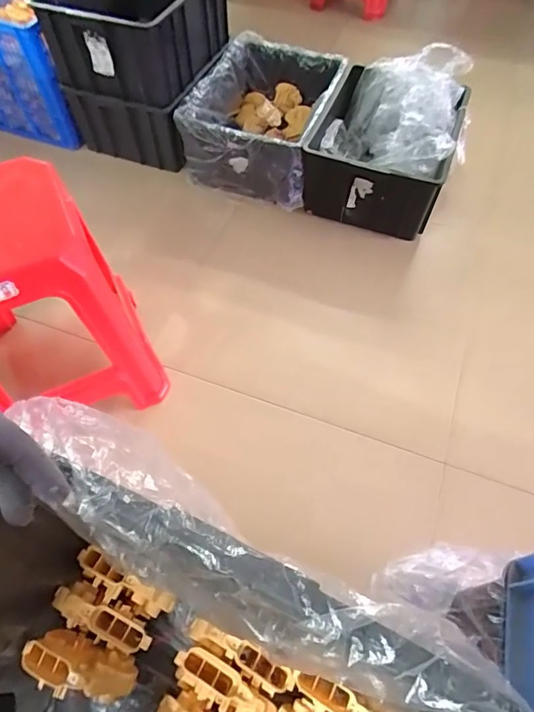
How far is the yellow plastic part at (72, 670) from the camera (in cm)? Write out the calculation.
Edges: (25, 644), (129, 694)
Actual size: about 10.8 cm
Apparent size = sqrt((129 - 25)^2 + (694 - 644)^2) = 115 px
Focal length: about 450 px
Distance = focal length * actual size / apparent size = 450 * 10.8 / 115 = 42.3 cm
